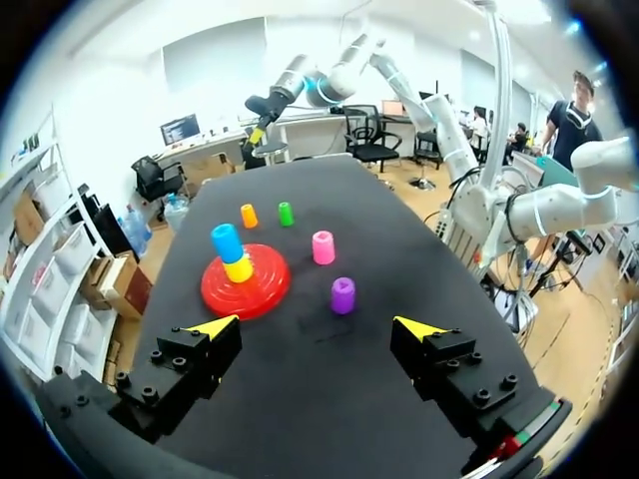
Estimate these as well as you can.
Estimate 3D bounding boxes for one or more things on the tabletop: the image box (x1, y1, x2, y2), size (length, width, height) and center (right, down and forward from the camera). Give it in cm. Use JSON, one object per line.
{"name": "purple cylinder", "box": [331, 277, 355, 314], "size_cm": [3.1, 3.0, 5.1], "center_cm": [3.5, 8.9, 30.9]}
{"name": "pink cylinder", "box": [313, 231, 335, 265], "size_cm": [3.8, 3.7, 5.0], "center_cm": [0.9, 1.8, 40.5]}

